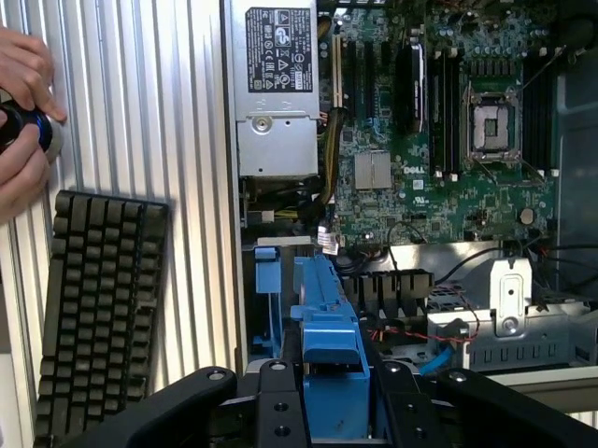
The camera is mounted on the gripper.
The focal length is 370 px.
Query: What is the depth value of the surface at (345, 386), in cm? Round it. Use a full sentence.
Result: The camera's distance to the surface at (345, 386) comes out to 11 centimeters.
Query: Report the depth value at the surface at (99, 246). In cm, please. Round it. Use a full sentence.
Result: The surface at (99, 246) is at a depth of 42 centimeters.
Query: Say whether the surface at (373, 301) is located less than 60 centimeters from the camera that shot this.
Result: Yes.
Query: Which one is farther, camera-wise: the surface at (43, 310) or the surface at (156, 427)? Use a full sentence.
Result: Comparing the surface at (43, 310) with the surface at (156, 427), the object at greater depth is the surface at (43, 310).
Query: depth of the surface at (469, 380)
In cm, please. Round it. Use a full sentence.
Result: The surface at (469, 380) has a depth from the camera of 10 centimeters.
Query: i need the depth for the surface at (194, 34)
In cm, please. Round it. Use a full sentence.
Result: The surface at (194, 34) is at a depth of 44 centimeters.
